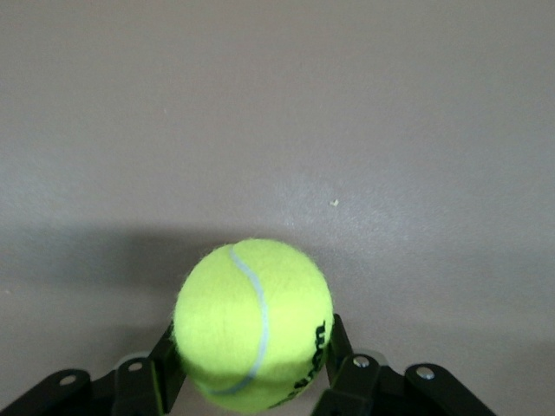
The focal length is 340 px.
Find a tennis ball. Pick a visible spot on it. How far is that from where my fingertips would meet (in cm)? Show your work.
Where the fingertips would meet: at (257, 331), depth ≈ 16.4 cm
Tennis ball: at (253, 315), depth ≈ 12.0 cm
Ahead = object depth - fingertip depth = 12.0 - 16.4 = -4.4 cm
Right of the fingertips ≈ 0.1 cm
Down from the fingertips ≈ -2.2 cm
Distance = √(ahead² + right² + down²) = √((-4.4)² + 0.1² + (-2.2)²) = 4.9 cm
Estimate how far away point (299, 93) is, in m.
0.195
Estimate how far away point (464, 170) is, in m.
0.196
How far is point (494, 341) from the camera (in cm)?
18.8
